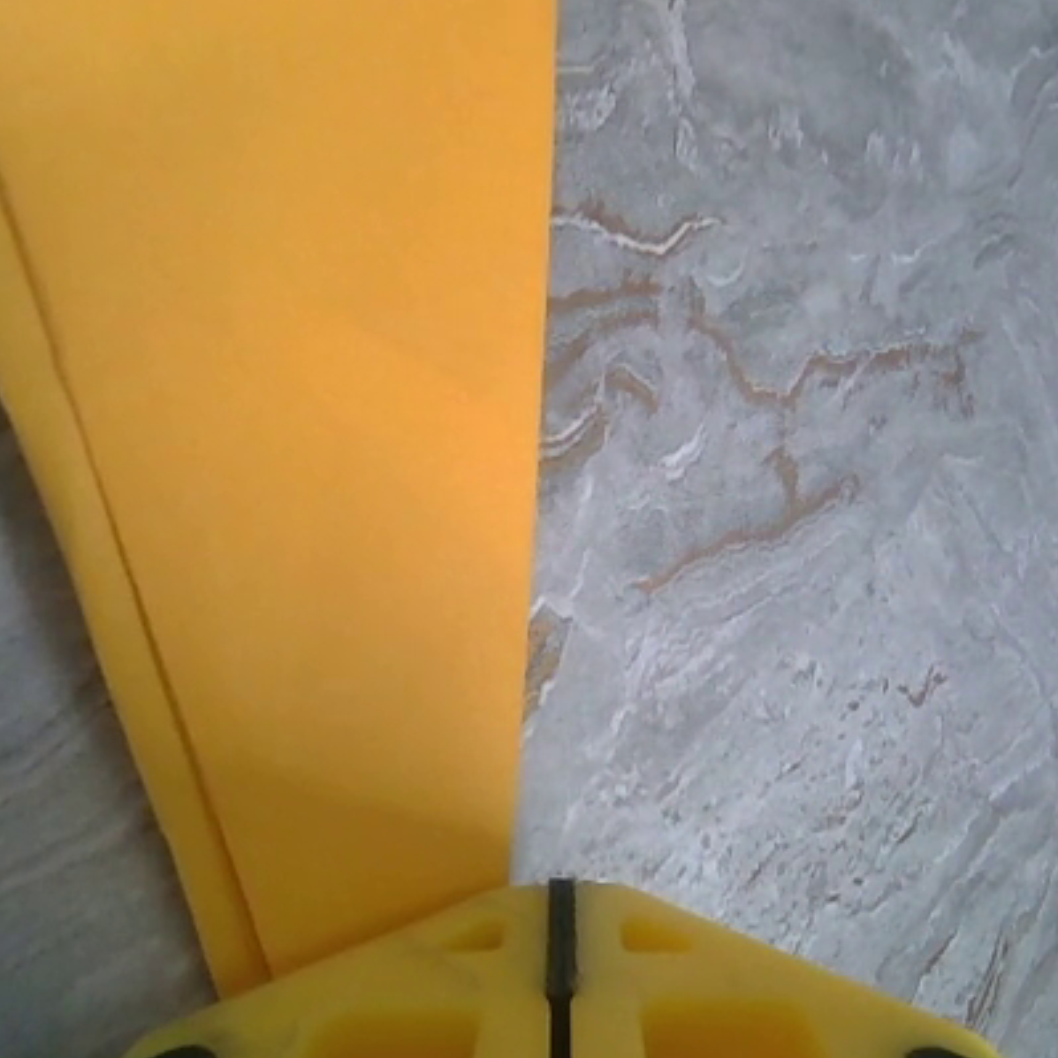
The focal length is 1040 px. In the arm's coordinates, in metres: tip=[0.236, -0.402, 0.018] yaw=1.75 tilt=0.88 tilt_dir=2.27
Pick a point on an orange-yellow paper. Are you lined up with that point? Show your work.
Orange-yellow paper: pixel (232, 155)
Going straight down, the gripper lands at: (507, 923)
Offset right in the picture ≈ -0.030 m
Offset up in the picture ≈ 0.062 m
Picture right, in the arm's axes = (cos(yaw), sin(yaw)) = (cos(1.75), sin(1.75)) = (-0.178, 0.984)
Picture up, in the arm's axes = (-sin(yaw), cos(yaw)) = (-0.984, -0.178)
Move = offset right · picture right + offset up · picture up = -0.030 · (-0.178, 0.984) + 0.062 · (-0.984, -0.178) = (-0.056, -0.041) m
Target = tip + move = (0.236, -0.402) + (-0.056, -0.041) = (0.180, -0.443) m
Distance to move = √((-0.056)² + (-0.041)²) = 0.069 m
Lined up (within 0.02 m)? 0.069 ≥ 0.02, so no
